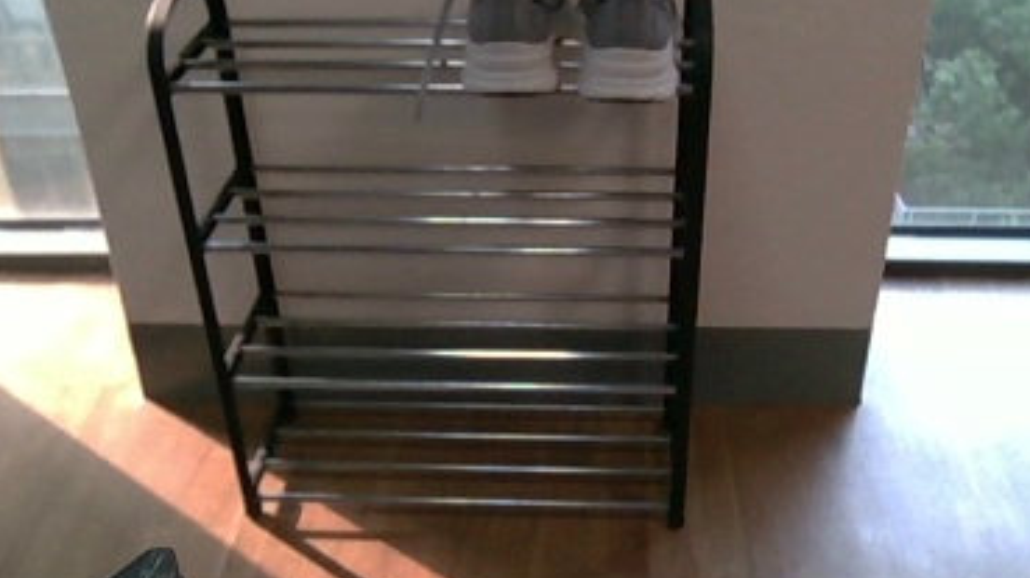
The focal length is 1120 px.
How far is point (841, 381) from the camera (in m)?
1.327
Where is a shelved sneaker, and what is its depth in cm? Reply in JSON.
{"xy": [626, 4], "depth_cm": 87.7}
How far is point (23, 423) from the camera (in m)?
1.348
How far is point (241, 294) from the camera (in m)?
1.287
